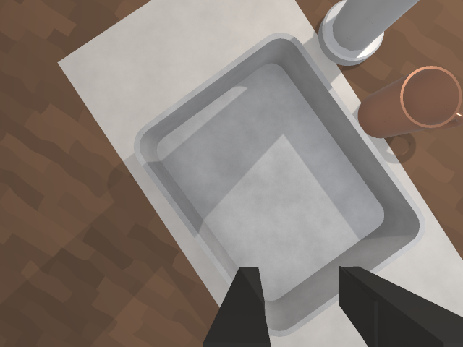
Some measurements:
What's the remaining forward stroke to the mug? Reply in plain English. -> Depth-wise, along the approach, the mug lies in front of the fingers by 246 mm.
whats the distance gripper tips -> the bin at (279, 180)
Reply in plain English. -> The bin is located 280 mm from the end effector's fingertips.
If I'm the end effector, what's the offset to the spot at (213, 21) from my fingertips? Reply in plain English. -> For the tool tip to get to the spot at (213, 21), move it 66 mm left, 273 mm up and 277 mm forward.
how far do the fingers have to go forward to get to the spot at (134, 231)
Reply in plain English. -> To be level with the spot at (134, 231), the gripper must still advance 271 mm.
